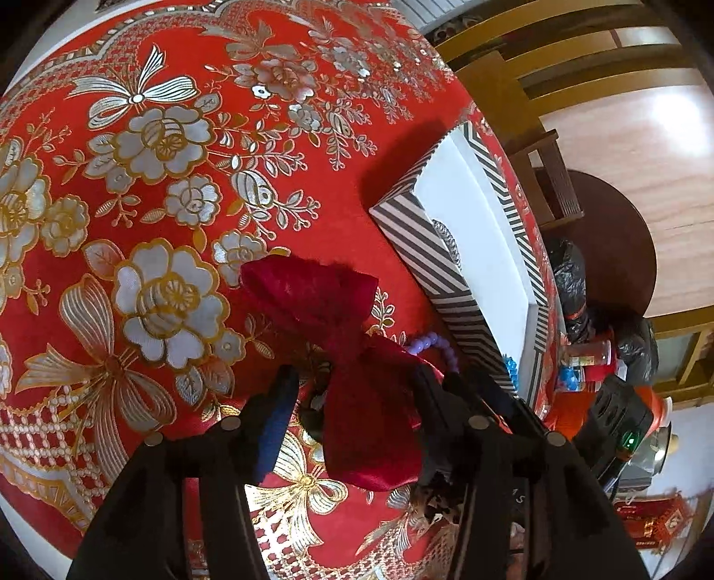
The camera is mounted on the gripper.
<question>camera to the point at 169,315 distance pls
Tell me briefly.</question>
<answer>It's about 9.2 cm away.</answer>
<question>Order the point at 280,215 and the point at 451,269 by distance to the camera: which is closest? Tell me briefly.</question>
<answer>I'd say the point at 280,215.</answer>
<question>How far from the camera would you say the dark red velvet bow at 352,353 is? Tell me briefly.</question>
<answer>Close to 12.2 cm.</answer>
